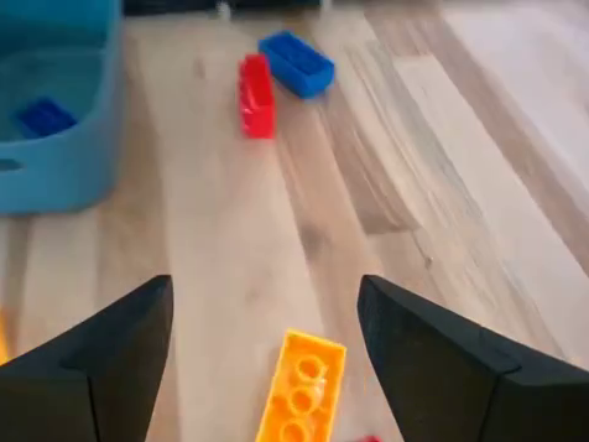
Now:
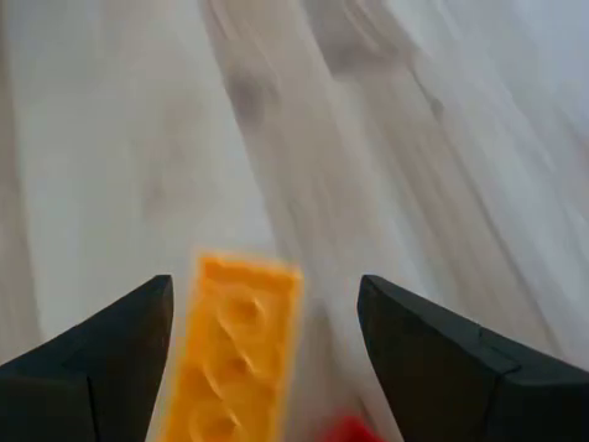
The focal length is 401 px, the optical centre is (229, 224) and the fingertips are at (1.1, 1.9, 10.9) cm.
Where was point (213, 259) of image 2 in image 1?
[293, 335]
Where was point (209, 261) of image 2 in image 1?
[291, 336]
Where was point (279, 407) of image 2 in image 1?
[329, 425]
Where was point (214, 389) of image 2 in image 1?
[293, 411]
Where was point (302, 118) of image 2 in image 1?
[345, 259]
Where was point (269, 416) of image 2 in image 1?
[323, 429]
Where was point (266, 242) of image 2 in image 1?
[319, 330]
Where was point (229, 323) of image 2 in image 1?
[302, 374]
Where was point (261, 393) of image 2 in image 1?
[319, 416]
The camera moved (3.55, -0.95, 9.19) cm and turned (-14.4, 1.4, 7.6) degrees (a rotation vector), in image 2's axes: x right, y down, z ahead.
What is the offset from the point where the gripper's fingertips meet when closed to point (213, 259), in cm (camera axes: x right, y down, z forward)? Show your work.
Match in image 1: (293, 335)
Lens distortion: small
Without the rotation = (293, 335) rotated by (14.4, -1.4, -7.6) degrees = (288, 223)
Disparity in x = 288 - 213 = 75 px
Pixels from centre = 288 - 229 = 59 px
Depth = (focal length * move right - pixels from centre * move ahead) / disparity = (401 * 3.55 - 59 * 9.19) / 75 = (1423.55 - 542.21) / 75 = 881.34 / 75 = 11.8 cm
Right of the camera = (x - centre x) * depth / focal length = (213 - 229) * 11.8 / 401 = -0.5 cm
Down from the camera = (y - centre y) * depth / focal length = (259 - 224) * 11.8 / 401 = 1.0 cm
Offset = (right, down, depth) - fingertips = (-0.5, 1.0, 11.8) - (1.1, 1.9, 10.9) = (-1.6, -0.9, 0.9) cm
Is that point where the fingertips would close? maybe
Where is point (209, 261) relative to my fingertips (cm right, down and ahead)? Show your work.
Match in image 1: (291, 336)
Lens distortion: small
Without the rotation = (291, 336) rotated by (14.4, -1.4, -7.6) degrees = (286, 224)
Disparity in x = 286 - 209 = 77 px
Pixels from centre = 286 - 229 = 57 px
Depth = (focal length * move right - pixels from centre * move ahead) / disparity = (401 * 3.55 - 57 * 9.19) / 77 = (1423.55 - 523.83) / 77 = 899.72 / 77 = 11.7 cm
Right of the camera = (x - centre x) * depth / focal length = (209 - 229) * 11.7 / 401 = -0.6 cm
Down from the camera = (y - centre y) * depth / focal length = (261 - 224) * 11.7 / 401 = 1.1 cm
Offset = (right, down, depth) - fingertips = (-0.6, 1.1, 11.7) - (1.1, 1.9, 10.9) = (-1.7, -0.8, 0.8) cm
Is that point where the fingertips would close? maybe
